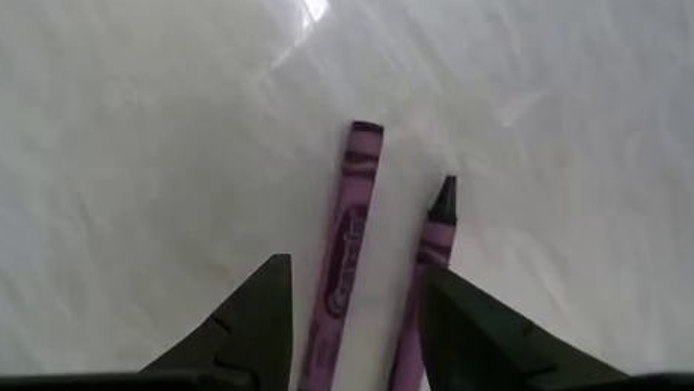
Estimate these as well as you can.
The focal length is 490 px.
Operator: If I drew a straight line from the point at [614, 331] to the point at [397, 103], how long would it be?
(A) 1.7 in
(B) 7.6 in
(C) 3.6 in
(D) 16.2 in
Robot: C
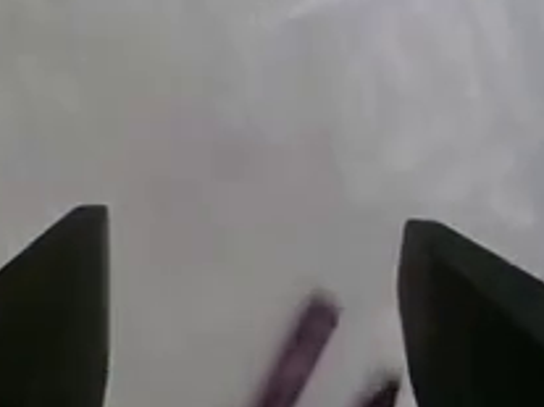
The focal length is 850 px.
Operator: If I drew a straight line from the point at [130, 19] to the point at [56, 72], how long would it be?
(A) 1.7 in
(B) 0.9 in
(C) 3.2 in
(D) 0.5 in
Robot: B
